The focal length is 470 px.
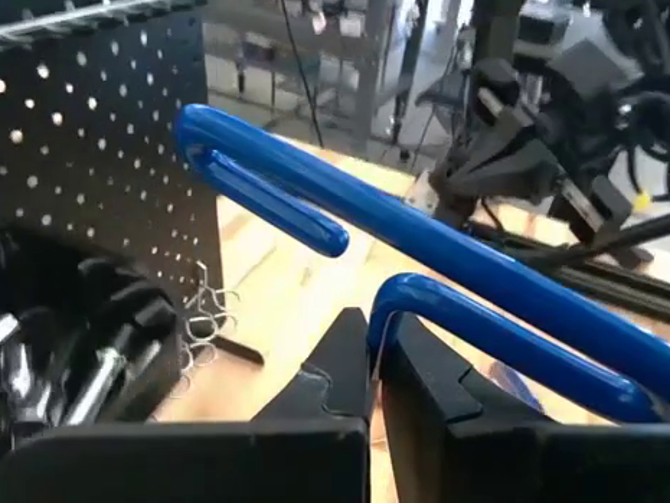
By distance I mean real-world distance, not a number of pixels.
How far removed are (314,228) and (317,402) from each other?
0.038 metres

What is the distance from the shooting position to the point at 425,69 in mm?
2719

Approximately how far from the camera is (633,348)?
66mm

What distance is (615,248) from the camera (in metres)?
0.609

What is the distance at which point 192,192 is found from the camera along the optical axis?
0.392 m

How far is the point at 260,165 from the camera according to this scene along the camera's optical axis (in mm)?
83

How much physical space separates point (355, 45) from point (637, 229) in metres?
1.703

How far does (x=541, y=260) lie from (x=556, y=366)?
658 millimetres

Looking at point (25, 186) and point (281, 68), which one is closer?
point (25, 186)

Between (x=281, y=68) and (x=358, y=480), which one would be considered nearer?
(x=358, y=480)

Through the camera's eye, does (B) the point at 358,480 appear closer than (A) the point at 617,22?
Yes

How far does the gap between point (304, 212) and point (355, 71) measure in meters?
2.427

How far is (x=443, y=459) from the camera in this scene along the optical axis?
0.061 meters

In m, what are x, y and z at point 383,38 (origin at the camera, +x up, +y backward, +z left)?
(0.926, -2.021, -0.212)

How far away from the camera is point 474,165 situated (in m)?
0.381

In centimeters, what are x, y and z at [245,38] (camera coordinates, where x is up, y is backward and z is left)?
(114.9, -250.7, 48.3)

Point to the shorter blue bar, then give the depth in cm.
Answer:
(396, 294), 8.3 cm

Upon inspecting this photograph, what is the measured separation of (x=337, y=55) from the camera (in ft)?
6.796
